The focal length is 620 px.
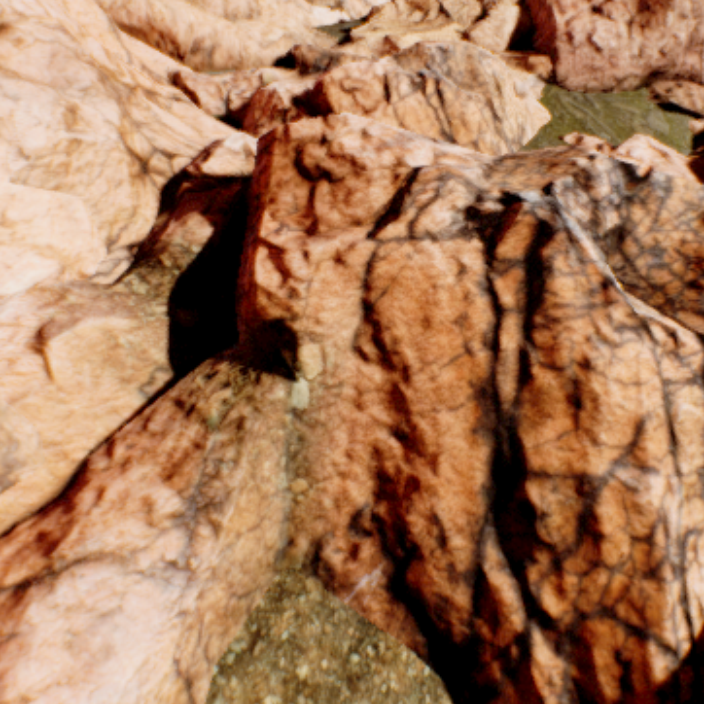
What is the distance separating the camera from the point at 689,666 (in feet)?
28.5

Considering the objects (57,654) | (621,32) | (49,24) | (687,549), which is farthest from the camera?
(621,32)

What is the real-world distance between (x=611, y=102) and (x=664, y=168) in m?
3.55

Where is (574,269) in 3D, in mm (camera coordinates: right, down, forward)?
(3512, -1315, 9400)

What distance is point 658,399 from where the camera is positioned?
9166mm

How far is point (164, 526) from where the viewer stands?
9.08 m

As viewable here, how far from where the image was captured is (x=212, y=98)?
1847 cm

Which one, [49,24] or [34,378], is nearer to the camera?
[34,378]

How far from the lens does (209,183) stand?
13.9m

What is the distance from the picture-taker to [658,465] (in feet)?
29.4

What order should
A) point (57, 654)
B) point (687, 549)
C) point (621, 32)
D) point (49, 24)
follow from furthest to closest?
1. point (621, 32)
2. point (49, 24)
3. point (687, 549)
4. point (57, 654)

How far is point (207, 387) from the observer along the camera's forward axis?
10.6m

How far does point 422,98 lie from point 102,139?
826 centimetres

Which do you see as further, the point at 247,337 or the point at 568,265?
the point at 247,337

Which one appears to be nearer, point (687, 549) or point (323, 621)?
point (687, 549)

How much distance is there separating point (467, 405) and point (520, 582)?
8.35 feet

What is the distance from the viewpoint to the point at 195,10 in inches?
761

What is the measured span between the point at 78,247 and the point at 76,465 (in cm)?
431

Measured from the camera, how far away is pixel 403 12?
21.6 metres

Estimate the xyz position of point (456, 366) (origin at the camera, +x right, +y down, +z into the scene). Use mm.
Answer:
(1654, 177, 9755)

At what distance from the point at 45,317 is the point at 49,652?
17.6 ft

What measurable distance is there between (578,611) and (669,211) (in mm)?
6662

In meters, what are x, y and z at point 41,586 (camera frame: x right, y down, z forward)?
(-3.75, 2.77, 8.66)
